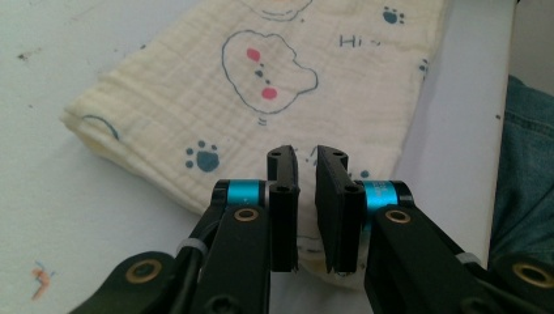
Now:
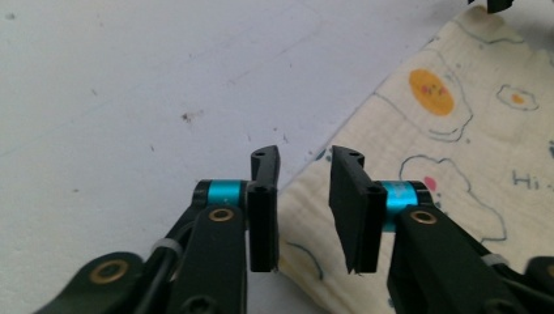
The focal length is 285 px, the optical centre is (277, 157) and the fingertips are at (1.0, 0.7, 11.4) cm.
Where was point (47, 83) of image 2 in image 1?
out of view
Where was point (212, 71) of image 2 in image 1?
[53, 13]
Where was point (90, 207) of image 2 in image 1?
out of view
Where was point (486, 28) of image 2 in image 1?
out of view
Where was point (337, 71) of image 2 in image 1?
out of view
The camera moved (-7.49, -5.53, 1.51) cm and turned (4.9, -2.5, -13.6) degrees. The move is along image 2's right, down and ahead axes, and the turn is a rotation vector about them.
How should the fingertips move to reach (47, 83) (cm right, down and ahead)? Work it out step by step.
In image 1: out of view, so can't triangulate
Estimated depth ≈ 16.8 cm
Right of the camera = (x - centre x) * depth / focal length = (47 - 277) * 16.8 / 285 = -13.6 cm
Down from the camera = (y - centre y) * depth / focal length = (83 - 157) * 16.8 / 285 = -4.4 cm
From the fingertips = (right, down, depth) - fingertips = (-13.6, -4.4, 16.8) - (1.0, 0.7, 11.4) = (-14.6, -5.1, 5.4) cm
Between the fingers? no
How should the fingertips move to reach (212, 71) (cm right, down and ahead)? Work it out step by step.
In image 1: (53, 13)
Lens distortion: small
With the camera's turn undone = (53, 13) rotated by (-4.9, 2.5, 13.6) degrees = (115, 3)
Parallax in x = 115 - 212 = -97 px
Pixels from centre = 115 - 277 = -162 px
Depth = (focal length * move right - pixels from centre * move ahead) / parallax = (285 * (-7.49) - (-162) * 1.51) / (-97) = (-2134.65 - (-244.62)) / (-97) = -1890.03 / (-97) = 19.5 cm
Right of the camera = (x - centre x) * depth / focal length = (212 - 277) * 19.5 / 285 = -4.4 cm
Down from the camera = (y - centre y) * depth / focal length = (71 - 157) * 19.5 / 285 = -5.9 cm
From the fingertips = (right, down, depth) - fingertips = (-4.4, -5.9, 19.5) - (1.0, 0.7, 11.4) = (-5.4, -6.6, 8.1) cm
Between the fingers? no
